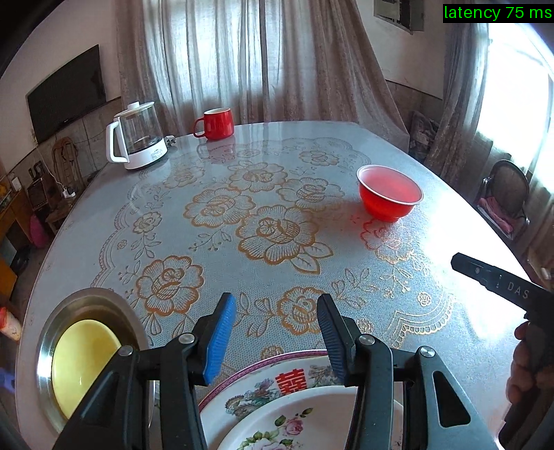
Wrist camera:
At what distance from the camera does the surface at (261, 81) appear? 132.5cm
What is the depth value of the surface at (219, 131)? 53.8cm
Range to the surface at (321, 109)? 145.5cm
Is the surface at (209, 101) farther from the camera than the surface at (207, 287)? Yes
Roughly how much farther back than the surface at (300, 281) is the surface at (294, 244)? 3.8cm
